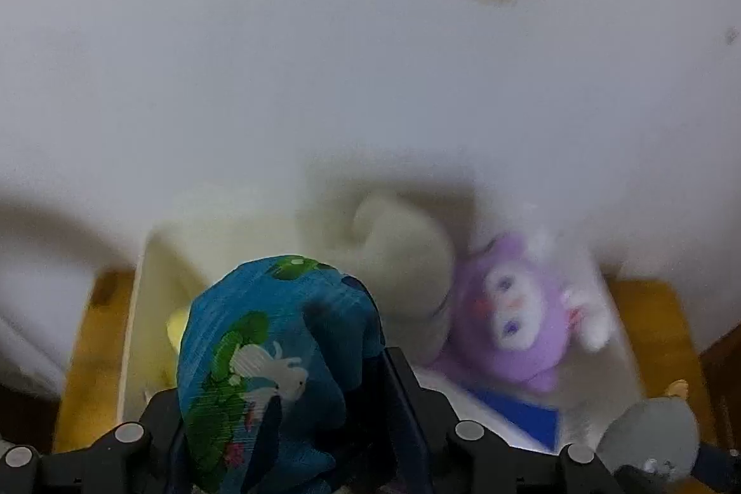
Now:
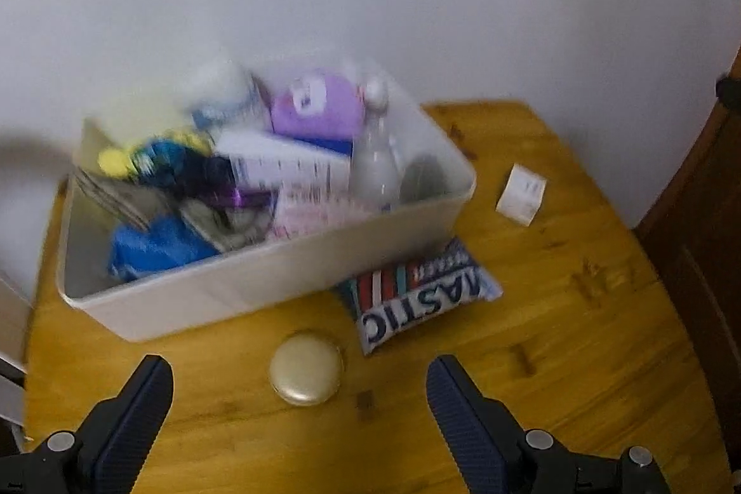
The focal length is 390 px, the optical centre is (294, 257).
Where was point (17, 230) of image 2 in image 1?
[36, 300]
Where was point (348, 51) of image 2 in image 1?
[552, 215]
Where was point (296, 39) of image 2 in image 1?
[503, 186]
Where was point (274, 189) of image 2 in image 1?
hidden
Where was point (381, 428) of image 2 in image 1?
out of view
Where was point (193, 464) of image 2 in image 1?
out of view
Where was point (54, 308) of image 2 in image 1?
hidden
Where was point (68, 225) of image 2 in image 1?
hidden
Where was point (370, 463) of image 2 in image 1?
out of view
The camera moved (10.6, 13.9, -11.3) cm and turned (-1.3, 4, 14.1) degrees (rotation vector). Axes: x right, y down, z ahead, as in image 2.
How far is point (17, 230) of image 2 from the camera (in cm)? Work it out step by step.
Same point in image 1: (36, 300)
Lens distortion: too large to triangulate
Estimated depth ≈ 42.7 cm
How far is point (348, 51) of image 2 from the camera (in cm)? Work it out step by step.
Same point in image 1: (552, 215)
Lens distortion: too large to triangulate
Estimated depth ≈ 37.3 cm
